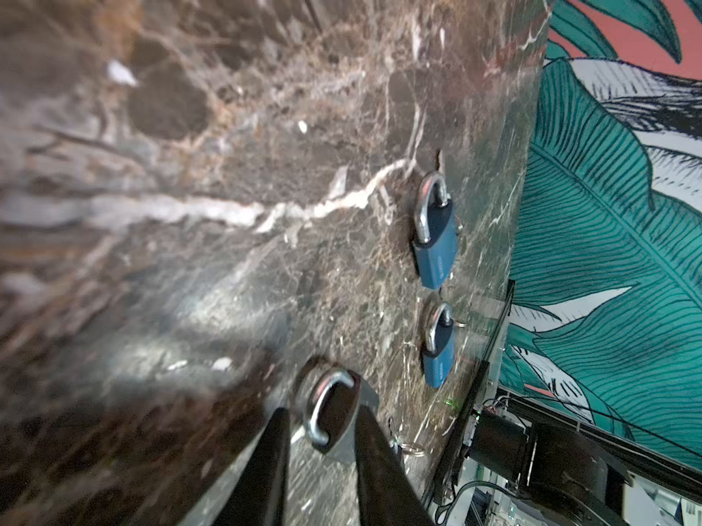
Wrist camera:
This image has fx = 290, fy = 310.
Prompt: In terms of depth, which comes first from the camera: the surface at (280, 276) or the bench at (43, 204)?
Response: bench at (43, 204)

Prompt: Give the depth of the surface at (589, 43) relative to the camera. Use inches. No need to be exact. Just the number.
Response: 17

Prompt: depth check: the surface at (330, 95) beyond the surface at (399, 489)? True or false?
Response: true

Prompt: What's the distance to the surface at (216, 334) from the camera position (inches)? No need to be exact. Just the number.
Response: 3

